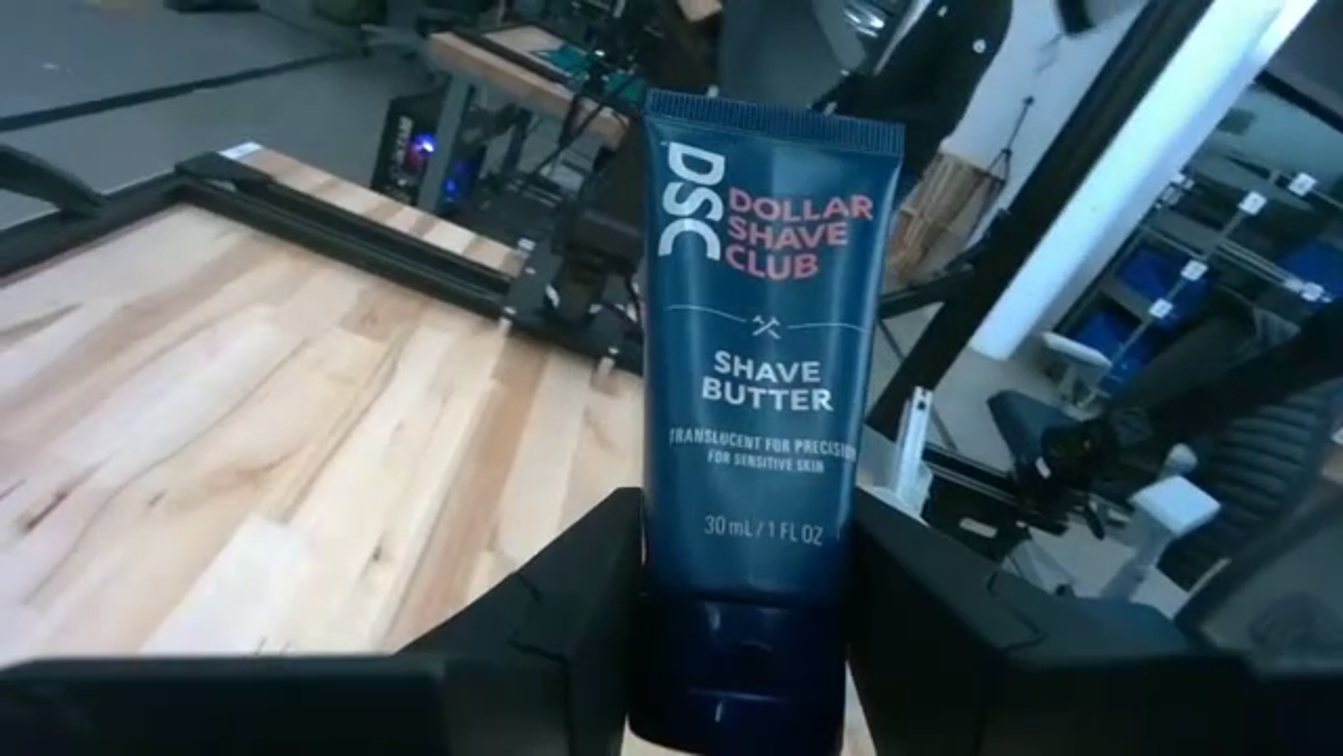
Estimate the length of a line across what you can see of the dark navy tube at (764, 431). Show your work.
Physical size: about 2.9 cm
Edges: (646, 419), (856, 441)
Apparent size = sqrt((856 - 646)^2 + (441 - 419)^2) = 211 px
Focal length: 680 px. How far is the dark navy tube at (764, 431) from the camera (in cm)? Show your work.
Depth = focal length * physical size / apparent size = 680 * 2.9 / 211 = 9.3 cm
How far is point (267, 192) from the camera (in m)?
0.67
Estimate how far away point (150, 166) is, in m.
2.27
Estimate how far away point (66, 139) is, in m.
2.19
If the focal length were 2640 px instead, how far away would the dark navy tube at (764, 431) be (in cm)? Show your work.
Depth = focal length * physical size / apparent size = 2640 * 2.9 / 211 = 36.3 cm
